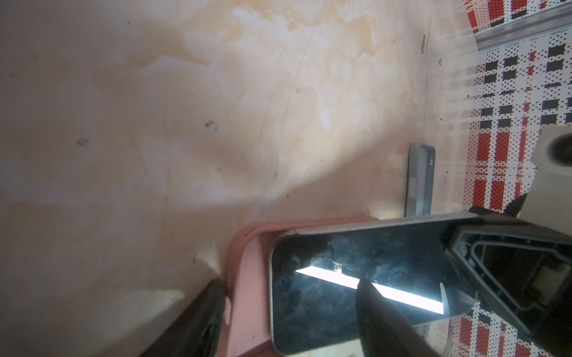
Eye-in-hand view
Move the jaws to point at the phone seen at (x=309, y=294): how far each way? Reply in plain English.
12 mm right and 19 mm down in the end effector's frame.
